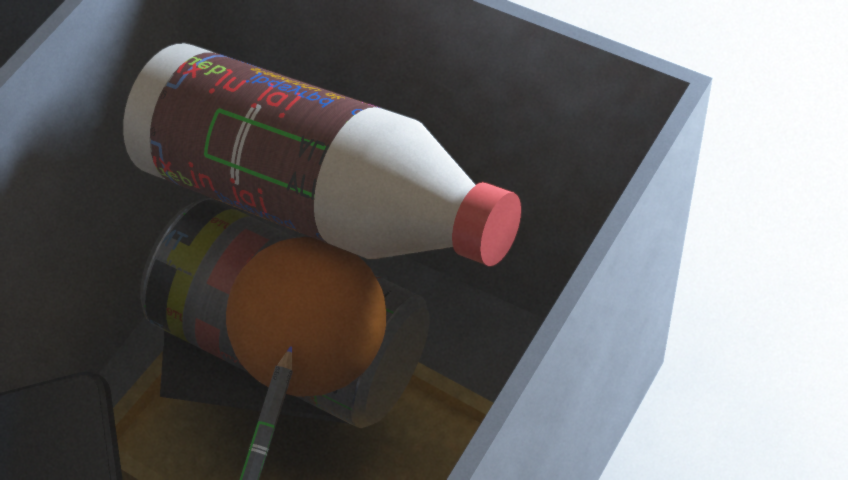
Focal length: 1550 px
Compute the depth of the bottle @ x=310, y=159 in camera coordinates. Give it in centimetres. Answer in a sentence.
From where the picture was taken, the bottle @ x=310, y=159 is about 61.0 cm away.

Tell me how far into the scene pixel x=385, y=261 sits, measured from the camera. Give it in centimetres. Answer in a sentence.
From the look of it, pixel x=385, y=261 is 84.1 cm from the camera.

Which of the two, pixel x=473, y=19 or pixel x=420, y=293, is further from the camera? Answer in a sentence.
Of pixel x=473, y=19 and pixel x=420, y=293, the one with the larger depth is pixel x=420, y=293.

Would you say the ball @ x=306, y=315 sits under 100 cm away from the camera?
yep

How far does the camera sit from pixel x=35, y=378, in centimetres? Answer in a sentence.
From the lens, pixel x=35, y=378 is about 74.9 cm away.

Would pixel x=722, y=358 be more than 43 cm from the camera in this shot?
yep

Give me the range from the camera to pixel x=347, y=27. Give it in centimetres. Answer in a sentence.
The distance from the camera to pixel x=347, y=27 comes out to 71.3 cm.

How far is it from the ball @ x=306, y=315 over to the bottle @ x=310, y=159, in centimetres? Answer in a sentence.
The estimated distance from the bottle @ x=310, y=159 to the ball @ x=306, y=315 is 6.2 cm.

